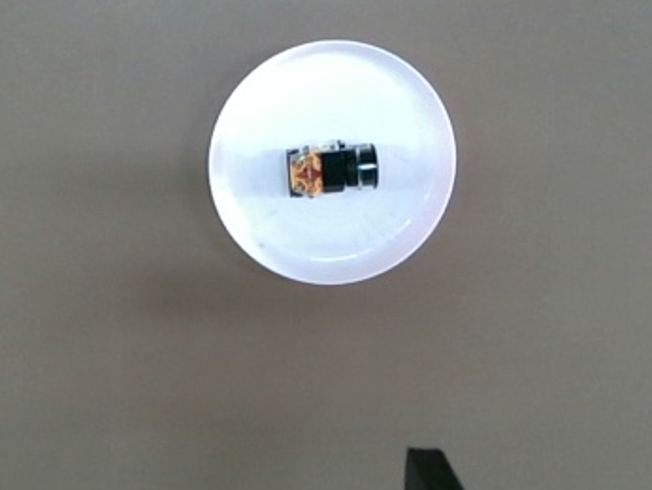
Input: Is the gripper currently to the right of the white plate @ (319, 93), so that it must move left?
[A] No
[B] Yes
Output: [A]
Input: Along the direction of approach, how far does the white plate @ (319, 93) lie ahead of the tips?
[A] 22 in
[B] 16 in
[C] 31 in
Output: [B]
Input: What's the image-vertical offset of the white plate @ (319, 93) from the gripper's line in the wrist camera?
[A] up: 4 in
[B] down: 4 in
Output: [A]
